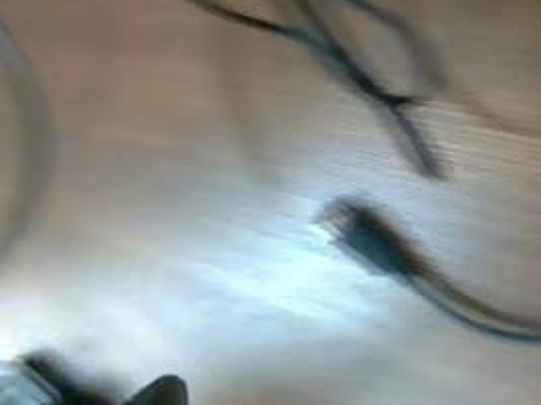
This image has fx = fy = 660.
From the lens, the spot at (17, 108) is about 0.534 m away.
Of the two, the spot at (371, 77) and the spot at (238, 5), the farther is the spot at (238, 5).
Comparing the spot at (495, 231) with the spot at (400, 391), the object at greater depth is the spot at (400, 391).
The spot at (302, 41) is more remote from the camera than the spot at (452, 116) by 0.052 m.
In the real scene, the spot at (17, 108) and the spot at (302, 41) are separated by 0.325 m, point to point.
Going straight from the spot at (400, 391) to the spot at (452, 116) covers 0.123 m.
